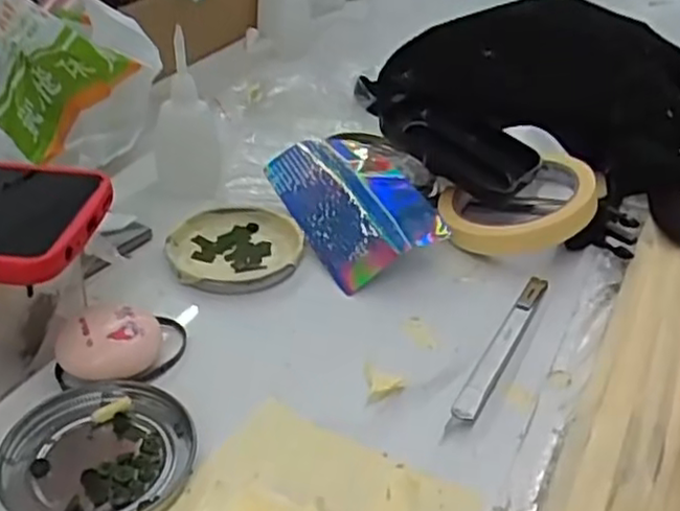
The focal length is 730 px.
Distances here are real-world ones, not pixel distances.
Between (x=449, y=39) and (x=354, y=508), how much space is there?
463 millimetres

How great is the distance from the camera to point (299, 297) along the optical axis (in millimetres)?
414

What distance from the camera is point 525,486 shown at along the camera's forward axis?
312 mm

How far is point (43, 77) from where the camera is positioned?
44.9 cm

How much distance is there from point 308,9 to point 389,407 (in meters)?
0.55

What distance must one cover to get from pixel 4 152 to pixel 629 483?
37.3cm

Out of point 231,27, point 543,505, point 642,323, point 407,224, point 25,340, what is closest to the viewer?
point 543,505

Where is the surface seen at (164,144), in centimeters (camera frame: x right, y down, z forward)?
(-11.7, -7.4, 48.8)

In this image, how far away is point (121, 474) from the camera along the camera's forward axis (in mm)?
304

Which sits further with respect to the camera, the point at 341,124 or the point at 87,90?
the point at 341,124

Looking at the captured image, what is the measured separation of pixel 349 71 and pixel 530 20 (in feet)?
0.55

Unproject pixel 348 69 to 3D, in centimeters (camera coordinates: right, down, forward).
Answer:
(0.8, -17.3, 67.9)

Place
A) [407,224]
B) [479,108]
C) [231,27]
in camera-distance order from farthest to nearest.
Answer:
[231,27] → [479,108] → [407,224]

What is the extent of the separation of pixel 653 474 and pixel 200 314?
233 mm

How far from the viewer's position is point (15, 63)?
1.381 feet

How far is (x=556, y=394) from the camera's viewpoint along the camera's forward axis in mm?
358

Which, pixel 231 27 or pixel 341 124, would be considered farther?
pixel 231 27

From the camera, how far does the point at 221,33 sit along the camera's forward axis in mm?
805

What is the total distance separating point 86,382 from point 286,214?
17.4 centimetres

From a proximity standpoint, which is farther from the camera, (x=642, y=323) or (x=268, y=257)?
(x=268, y=257)

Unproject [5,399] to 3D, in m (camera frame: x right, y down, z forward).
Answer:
(-0.155, 0.067, 0.338)

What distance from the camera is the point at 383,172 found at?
0.47 m

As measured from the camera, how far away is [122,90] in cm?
48.2
